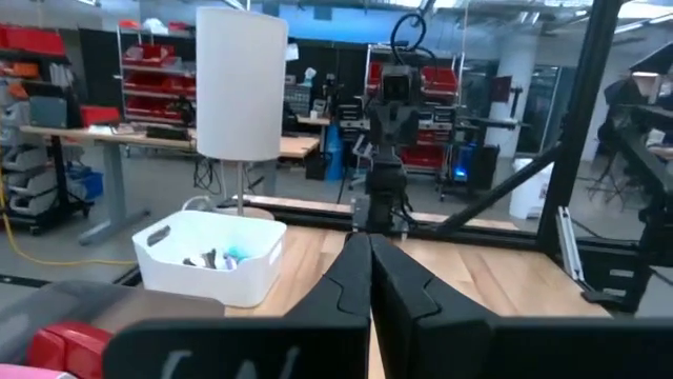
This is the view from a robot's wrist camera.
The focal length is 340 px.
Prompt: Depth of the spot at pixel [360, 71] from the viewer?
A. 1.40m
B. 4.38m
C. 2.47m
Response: B

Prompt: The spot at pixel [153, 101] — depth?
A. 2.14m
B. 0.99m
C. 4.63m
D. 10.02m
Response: C

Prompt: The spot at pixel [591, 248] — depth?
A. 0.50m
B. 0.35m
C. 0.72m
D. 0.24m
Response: C

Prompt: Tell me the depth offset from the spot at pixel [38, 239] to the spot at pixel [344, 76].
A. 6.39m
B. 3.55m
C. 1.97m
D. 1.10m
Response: C

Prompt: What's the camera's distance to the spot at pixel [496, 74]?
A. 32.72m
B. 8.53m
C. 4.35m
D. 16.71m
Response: C

